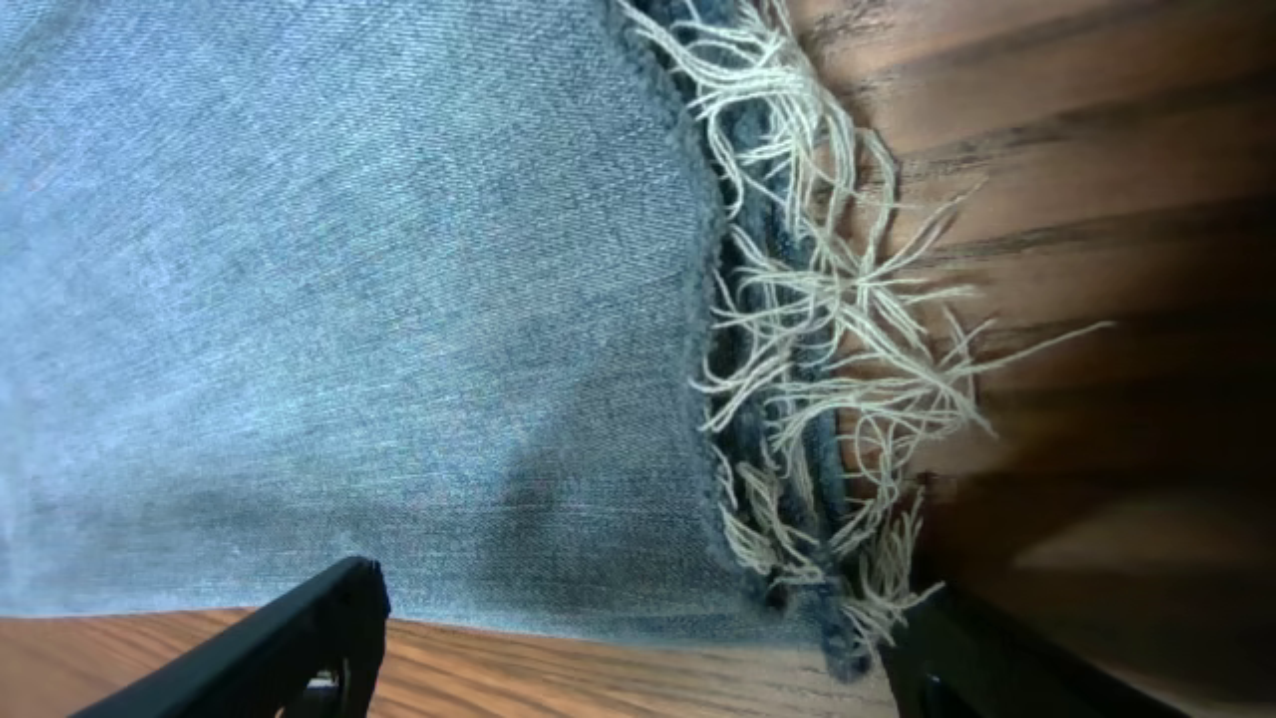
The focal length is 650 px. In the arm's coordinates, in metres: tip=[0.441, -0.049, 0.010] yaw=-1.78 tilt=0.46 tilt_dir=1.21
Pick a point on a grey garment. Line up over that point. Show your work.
Grey garment: pixel (361, 208)
Spot straight below the gripper: (653, 563)
Offset right in the picture ≈ -0.063 m
Offset up in the picture ≈ 0.050 m
Picture right, in the arm's axes = (cos(yaw), sin(yaw)) = (cos(-1.78), sin(-1.78)) = (-0.208, -0.978)
Picture up, in the arm's axes = (-sin(yaw), cos(yaw)) = (0.978, -0.208)
Move = offset right * picture right + offset up * picture up = -0.063 * (-0.208, -0.978) + 0.050 * (0.978, -0.208) = (0.062, 0.051) m
Target = tip + move = (0.441, -0.049) + (0.062, 0.051) = (0.503, 0.002) m
Distance to move = sqrt(0.062^2 + 0.051^2) = 0.080 m
Already lined up (within 0.02 m)? 0.080 >= 0.02, so no
